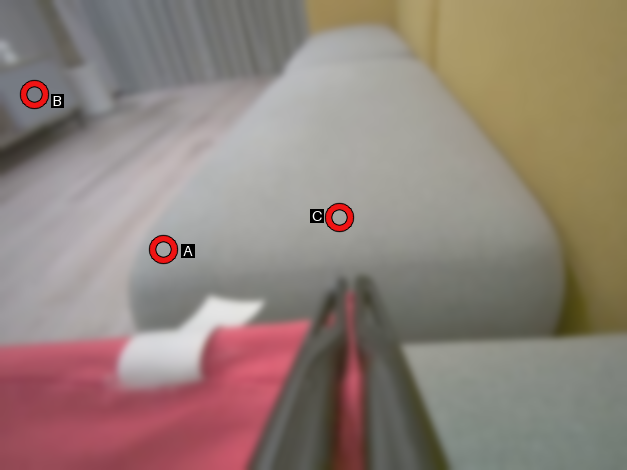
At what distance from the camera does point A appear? Roughly 42.1 cm.
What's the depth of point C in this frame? It's about 38.8 cm away.
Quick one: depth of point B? Maybe 214.7 cm.
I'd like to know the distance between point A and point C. It comes to 22.5 cm.
